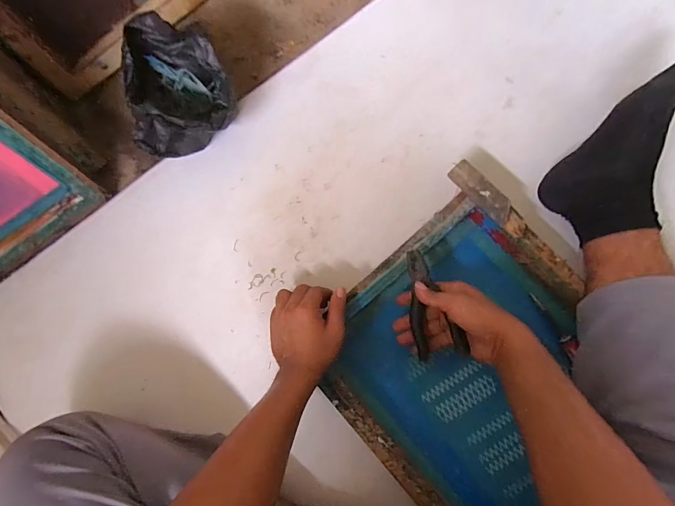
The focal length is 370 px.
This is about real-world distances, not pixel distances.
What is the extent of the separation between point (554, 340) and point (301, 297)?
350 millimetres

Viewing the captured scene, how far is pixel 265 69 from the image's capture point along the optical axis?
0.662m

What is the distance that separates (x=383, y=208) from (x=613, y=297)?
1.023ft

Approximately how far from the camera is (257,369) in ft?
1.766

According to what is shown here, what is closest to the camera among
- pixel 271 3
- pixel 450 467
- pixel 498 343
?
pixel 498 343

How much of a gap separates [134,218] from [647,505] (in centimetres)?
68.7

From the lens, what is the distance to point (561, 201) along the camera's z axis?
548 millimetres

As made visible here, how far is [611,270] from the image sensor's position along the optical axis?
488mm

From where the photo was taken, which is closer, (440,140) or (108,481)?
(108,481)

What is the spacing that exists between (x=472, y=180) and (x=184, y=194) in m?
0.437

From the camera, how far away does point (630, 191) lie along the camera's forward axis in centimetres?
51.1

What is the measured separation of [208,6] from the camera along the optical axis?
26.41 inches

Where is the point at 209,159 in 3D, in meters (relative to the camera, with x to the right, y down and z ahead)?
(-0.211, -0.152, 0.601)

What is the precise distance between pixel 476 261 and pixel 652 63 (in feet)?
1.267

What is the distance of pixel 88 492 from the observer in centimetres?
37.9

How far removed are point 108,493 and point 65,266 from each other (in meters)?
0.347

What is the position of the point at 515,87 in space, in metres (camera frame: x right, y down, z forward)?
(0.274, -0.256, 0.617)

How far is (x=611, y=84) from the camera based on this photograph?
0.600 meters

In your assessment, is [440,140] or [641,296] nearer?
[641,296]

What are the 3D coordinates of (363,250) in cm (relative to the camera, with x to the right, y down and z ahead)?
(3.7, -0.3, 57.1)

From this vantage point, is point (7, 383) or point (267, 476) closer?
point (267, 476)

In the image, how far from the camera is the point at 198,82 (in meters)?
0.584

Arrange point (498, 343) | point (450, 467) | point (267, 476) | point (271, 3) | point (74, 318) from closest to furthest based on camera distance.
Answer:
point (267, 476) → point (498, 343) → point (450, 467) → point (74, 318) → point (271, 3)
